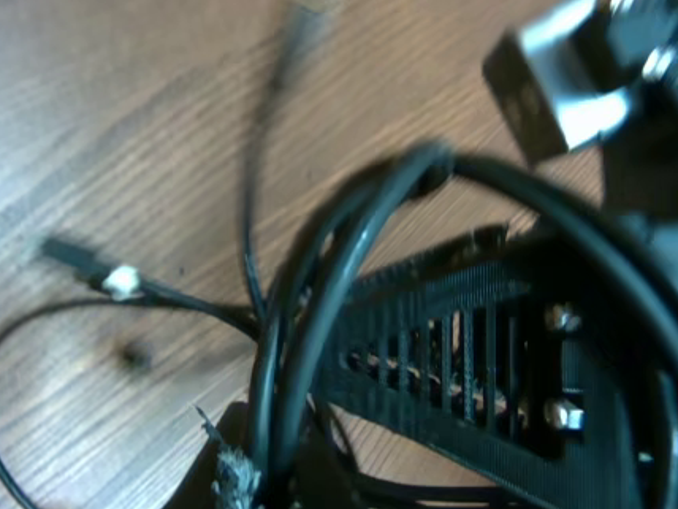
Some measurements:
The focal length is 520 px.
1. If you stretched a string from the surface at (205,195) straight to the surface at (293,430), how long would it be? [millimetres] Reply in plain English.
The surface at (205,195) and the surface at (293,430) are 297 mm apart.
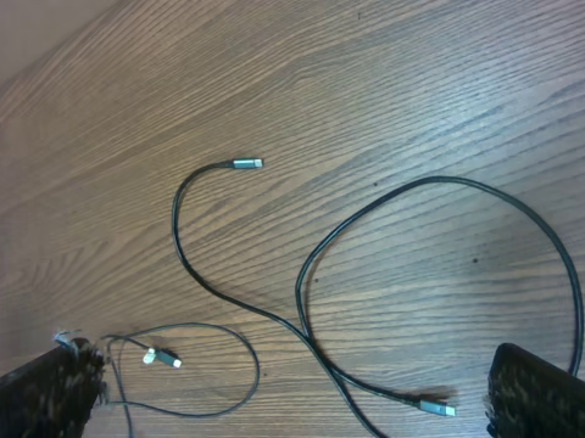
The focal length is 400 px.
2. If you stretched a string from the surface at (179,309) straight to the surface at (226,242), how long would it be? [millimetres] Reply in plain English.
The surface at (179,309) and the surface at (226,242) are 103 mm apart.
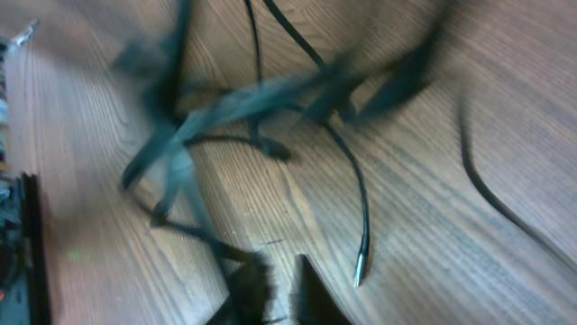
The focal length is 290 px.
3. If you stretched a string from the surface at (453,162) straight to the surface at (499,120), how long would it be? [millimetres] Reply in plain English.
The surface at (453,162) and the surface at (499,120) are 52 mm apart.
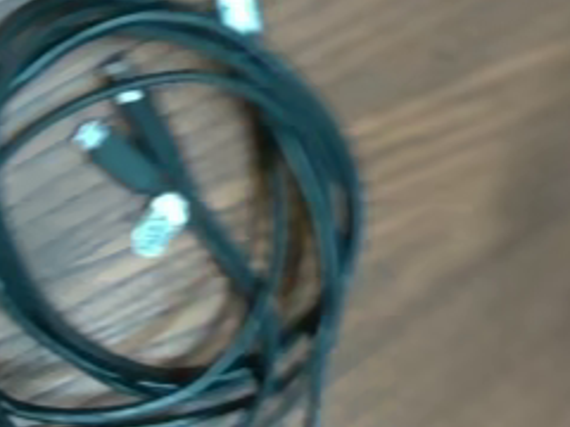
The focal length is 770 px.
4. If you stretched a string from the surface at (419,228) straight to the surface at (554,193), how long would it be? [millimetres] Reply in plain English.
The surface at (419,228) and the surface at (554,193) are 70 mm apart.
